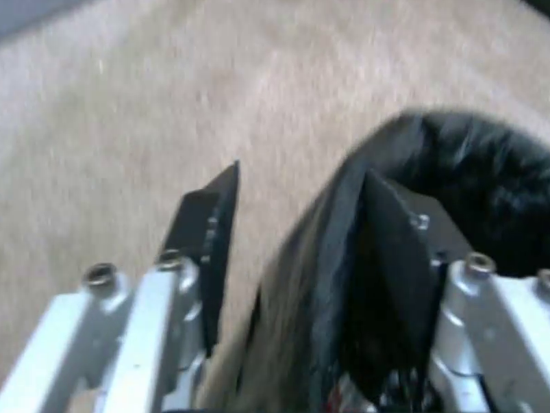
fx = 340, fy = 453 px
> Compared with pixel (x=225, y=13), is pixel (x=14, y=202) closer to the camera?
yes
> How far from pixel (x=523, y=3) is pixel (x=225, y=13)?
83.2 centimetres
> Camera distance of pixel (x=218, y=20)?
56.2 centimetres
> Please give distance of pixel (x=14, y=353) from pixel (x=55, y=142).
18.6 centimetres
